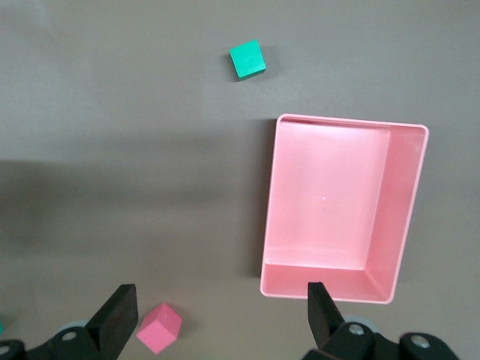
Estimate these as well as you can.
what sideways move puts the gripper in line with the green cube located at (247, 58)? Right by 24 millimetres.
If the end effector travels 800 millimetres straight along where it's pointed, does it stop short of the green cube located at (247, 58)? Write 1 for yes and 0 for no. 0
The green cube located at (247, 58) relative to the end effector axis, up/down, as seen from the wrist camera? Up by 225 millimetres.
